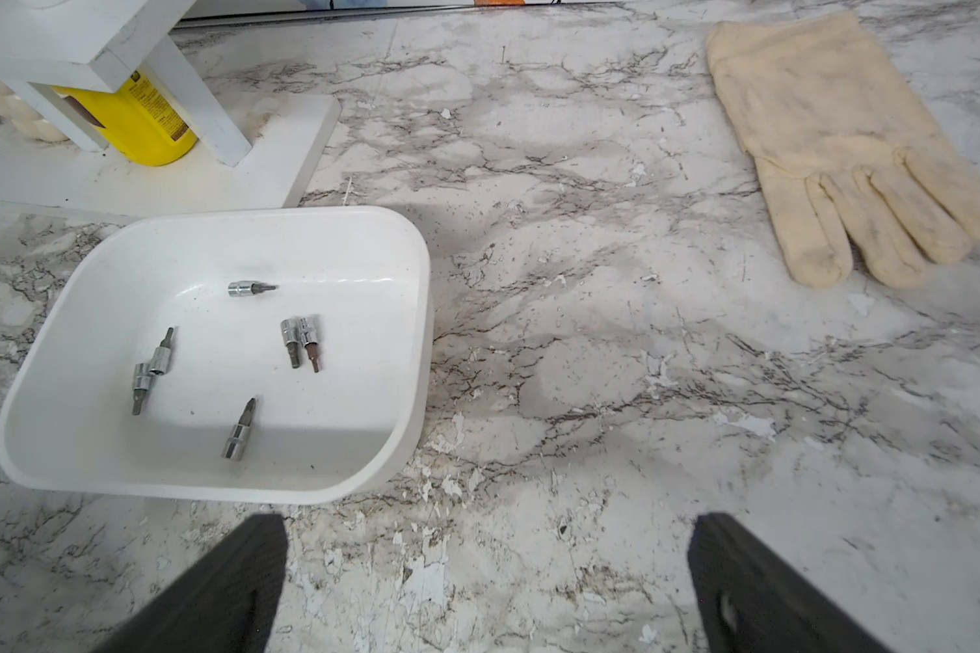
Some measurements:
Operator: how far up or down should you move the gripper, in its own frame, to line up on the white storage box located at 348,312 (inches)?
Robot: You'd move 2.6 in down.
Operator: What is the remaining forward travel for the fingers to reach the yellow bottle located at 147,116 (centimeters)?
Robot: Around 30.8 cm forward.
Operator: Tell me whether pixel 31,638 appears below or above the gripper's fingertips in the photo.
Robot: Pixel 31,638 appears below the gripper's fingertips in the photo.
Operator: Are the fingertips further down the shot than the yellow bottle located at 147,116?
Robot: Yes.
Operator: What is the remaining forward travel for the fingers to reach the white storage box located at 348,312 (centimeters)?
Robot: Around 21.5 cm forward.
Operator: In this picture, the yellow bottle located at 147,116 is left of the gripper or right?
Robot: Easy: left.
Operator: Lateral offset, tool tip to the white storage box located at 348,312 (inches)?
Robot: About 3.7 in left, I think.
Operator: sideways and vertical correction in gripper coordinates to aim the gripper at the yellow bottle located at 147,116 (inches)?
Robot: The gripper should go 10.5 in left and 2.0 in up.
